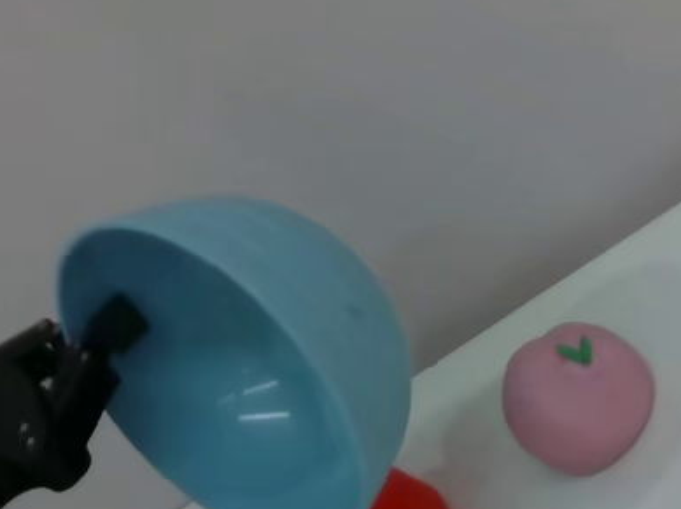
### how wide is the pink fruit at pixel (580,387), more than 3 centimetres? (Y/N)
Y

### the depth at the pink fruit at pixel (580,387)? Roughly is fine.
46 centimetres

